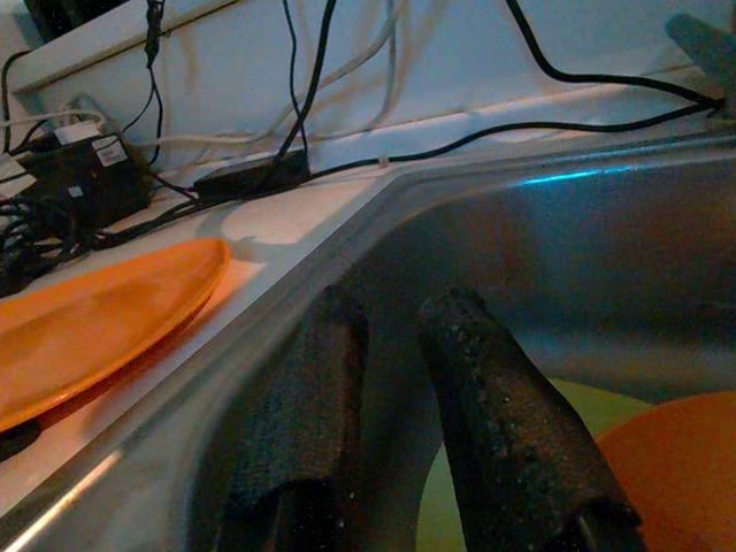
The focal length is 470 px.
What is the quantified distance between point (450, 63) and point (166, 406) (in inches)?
14.89

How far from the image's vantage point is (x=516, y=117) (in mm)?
415

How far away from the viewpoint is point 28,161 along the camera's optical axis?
0.581 meters

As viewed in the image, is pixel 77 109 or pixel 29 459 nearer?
pixel 29 459

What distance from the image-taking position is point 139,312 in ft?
0.976

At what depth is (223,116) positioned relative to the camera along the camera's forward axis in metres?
0.555

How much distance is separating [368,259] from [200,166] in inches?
15.44

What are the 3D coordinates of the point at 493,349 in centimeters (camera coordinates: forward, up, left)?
(7.3, -1.2, -2.1)

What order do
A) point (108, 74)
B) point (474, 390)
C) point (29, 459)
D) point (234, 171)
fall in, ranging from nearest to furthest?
point (474, 390)
point (29, 459)
point (234, 171)
point (108, 74)

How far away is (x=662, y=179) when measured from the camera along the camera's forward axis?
307mm

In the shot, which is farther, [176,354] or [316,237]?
[316,237]

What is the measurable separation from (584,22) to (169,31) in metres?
0.452

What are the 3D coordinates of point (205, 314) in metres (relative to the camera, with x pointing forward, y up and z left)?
(0.280, -0.025, 0.097)

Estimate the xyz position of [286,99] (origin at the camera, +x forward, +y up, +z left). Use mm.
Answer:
(497, 190, 84)

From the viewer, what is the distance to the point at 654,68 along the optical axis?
360 mm

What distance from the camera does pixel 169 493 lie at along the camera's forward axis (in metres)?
0.161

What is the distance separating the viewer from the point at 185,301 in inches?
11.38

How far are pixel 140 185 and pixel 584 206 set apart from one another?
56.7cm

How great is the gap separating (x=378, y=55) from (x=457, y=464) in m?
0.444

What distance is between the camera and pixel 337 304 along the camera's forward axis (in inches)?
3.57

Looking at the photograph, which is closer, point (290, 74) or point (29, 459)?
point (29, 459)

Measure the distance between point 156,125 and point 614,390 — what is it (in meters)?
0.614

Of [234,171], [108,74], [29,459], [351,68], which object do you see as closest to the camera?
[29,459]
